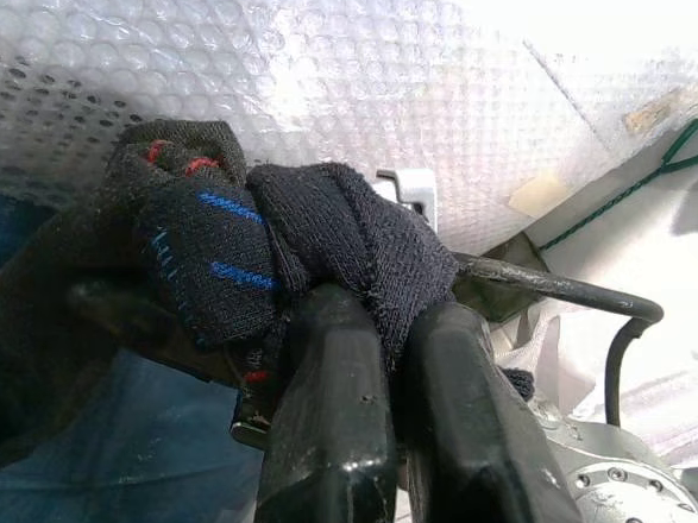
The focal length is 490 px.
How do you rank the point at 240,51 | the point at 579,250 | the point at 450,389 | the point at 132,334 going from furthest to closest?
the point at 579,250, the point at 240,51, the point at 132,334, the point at 450,389

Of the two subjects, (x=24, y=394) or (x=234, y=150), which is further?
(x=24, y=394)

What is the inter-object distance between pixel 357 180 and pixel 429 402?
0.050 metres

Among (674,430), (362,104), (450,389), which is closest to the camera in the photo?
(450,389)

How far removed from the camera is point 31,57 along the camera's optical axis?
144 mm

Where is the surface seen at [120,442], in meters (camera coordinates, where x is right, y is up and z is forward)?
(-0.154, -0.123, 0.321)

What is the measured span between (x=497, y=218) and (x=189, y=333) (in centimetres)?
30.4

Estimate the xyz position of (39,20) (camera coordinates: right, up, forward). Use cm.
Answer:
(-8.9, 6.9, 13.6)

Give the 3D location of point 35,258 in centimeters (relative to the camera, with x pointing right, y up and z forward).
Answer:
(-8.8, 0.1, 13.3)

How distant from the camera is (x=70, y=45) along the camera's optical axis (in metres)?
0.144

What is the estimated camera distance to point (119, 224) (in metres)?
0.105

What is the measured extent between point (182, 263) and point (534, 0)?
187mm

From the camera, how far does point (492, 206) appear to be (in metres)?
0.335

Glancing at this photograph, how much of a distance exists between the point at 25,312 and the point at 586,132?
31.2 cm

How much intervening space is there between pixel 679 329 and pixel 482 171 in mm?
241

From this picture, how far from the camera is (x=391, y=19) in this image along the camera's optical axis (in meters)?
0.176

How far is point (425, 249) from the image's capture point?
9.3 centimetres

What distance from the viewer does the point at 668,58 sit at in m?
0.274

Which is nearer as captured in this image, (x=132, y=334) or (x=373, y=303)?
(x=373, y=303)

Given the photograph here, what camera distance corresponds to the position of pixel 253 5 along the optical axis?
0.501 ft

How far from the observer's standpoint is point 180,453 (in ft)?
1.195

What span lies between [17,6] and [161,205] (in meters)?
0.089
